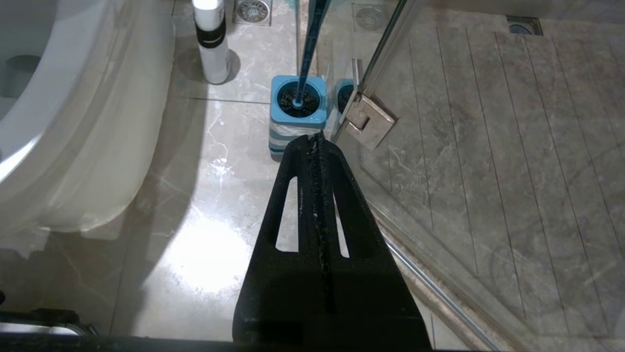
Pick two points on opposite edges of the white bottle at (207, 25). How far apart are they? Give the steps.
True span ≈ 5.7 cm
Opposite edges: (196, 27), (225, 23)
Span in pixels = √((225 − 196)² + (27 − 23)²) = 29 px
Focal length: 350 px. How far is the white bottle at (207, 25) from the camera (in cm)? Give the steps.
Distance from the camera = focal length × true span ÷ span in pixels = 350 × 5.7 ÷ 29 = 68.8 cm
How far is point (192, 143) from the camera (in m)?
0.770
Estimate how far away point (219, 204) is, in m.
0.726
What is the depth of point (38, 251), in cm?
68.1
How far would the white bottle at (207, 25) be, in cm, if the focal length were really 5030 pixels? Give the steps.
Distance from the camera = focal length × true span ÷ span in pixels = 5030 × 5.7 ÷ 29 = 988.7 cm
